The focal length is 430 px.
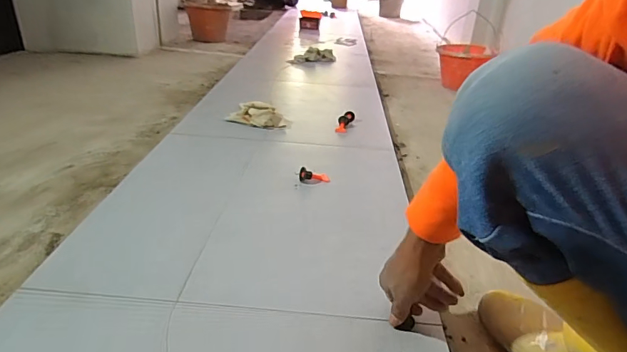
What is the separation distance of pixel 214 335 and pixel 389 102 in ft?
3.896

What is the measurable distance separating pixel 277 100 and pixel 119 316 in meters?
0.941

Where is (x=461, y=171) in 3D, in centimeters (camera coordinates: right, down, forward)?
(11.1, -0.4, 32.2)

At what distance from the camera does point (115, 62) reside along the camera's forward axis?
1.814 m

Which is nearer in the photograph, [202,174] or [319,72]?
[202,174]

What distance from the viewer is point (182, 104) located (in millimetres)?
1423

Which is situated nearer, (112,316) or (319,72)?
(112,316)

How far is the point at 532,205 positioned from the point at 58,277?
2.053ft

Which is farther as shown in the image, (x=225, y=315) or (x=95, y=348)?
(x=225, y=315)

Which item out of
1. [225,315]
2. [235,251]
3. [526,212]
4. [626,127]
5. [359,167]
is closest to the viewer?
[626,127]

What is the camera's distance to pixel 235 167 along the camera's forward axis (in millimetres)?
954

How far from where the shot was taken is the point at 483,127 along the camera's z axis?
292mm

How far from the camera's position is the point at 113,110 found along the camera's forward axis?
134.2cm

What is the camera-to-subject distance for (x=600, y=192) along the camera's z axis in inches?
10.80

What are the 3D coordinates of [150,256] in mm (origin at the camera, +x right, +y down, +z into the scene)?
(-251, 125, 661)

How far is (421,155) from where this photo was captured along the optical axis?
113.6 centimetres

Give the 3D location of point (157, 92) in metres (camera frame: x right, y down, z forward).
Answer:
(-0.558, -0.299, 1.531)

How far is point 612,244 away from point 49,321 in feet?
2.019

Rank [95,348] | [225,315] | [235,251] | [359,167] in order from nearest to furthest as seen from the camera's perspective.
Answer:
[95,348]
[225,315]
[235,251]
[359,167]

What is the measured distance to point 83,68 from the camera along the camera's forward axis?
168.8 centimetres

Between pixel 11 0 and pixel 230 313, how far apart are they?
1994 millimetres

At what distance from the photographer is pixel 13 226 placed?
0.780 metres

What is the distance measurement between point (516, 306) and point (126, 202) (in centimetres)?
66.8
